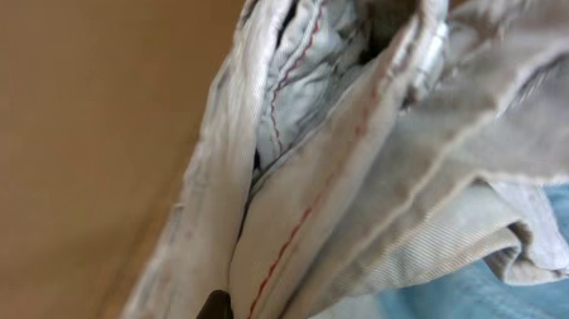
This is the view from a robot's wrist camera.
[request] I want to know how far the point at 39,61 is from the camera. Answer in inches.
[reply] Looks like 8.4 in.
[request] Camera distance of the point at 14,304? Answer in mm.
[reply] Roughly 254 mm.
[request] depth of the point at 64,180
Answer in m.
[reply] The depth is 0.256 m.
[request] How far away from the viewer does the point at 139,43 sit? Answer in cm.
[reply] The point at 139,43 sits about 27.0 cm away.
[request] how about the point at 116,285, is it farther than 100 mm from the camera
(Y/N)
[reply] Y.
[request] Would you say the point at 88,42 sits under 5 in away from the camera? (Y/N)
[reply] N.
